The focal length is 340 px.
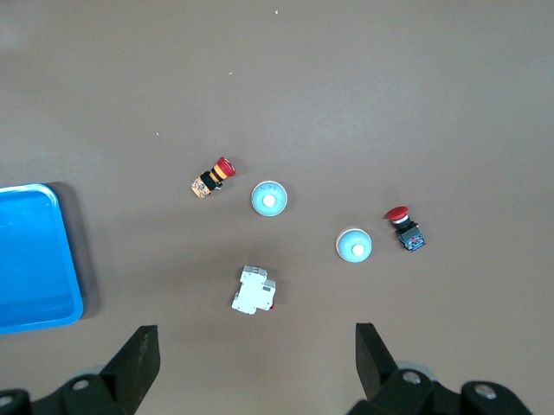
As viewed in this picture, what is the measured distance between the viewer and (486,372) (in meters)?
0.658

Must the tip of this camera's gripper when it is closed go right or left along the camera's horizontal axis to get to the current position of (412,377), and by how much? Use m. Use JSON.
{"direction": "right", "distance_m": 0.052}

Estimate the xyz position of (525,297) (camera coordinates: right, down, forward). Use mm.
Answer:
(473, 171, 636)

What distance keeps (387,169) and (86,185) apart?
54.5cm

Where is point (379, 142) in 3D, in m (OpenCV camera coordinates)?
(0.179, -0.119, 0.594)

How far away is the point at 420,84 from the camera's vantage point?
22.83 inches

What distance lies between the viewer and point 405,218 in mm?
584

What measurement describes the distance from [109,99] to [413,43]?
0.536 metres

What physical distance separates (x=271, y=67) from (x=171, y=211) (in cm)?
31.0

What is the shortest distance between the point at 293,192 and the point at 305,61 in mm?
227

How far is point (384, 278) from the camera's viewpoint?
0.631 metres

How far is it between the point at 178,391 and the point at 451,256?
592 mm

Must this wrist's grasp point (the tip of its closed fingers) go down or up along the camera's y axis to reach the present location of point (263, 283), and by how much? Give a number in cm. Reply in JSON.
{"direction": "down", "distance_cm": 7.3}

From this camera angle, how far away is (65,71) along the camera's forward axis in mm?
575

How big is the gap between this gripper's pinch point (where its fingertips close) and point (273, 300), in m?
0.486

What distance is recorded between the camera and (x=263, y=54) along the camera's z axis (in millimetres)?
573

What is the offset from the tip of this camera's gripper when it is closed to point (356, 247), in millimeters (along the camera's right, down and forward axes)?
(148, 9, 433)

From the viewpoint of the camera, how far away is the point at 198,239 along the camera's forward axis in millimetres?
618

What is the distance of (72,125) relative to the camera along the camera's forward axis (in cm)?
58.8

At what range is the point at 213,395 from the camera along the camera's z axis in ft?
2.177

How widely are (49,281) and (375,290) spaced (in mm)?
616

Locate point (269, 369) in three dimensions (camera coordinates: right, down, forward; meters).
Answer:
(-0.019, 0.317, 0.656)
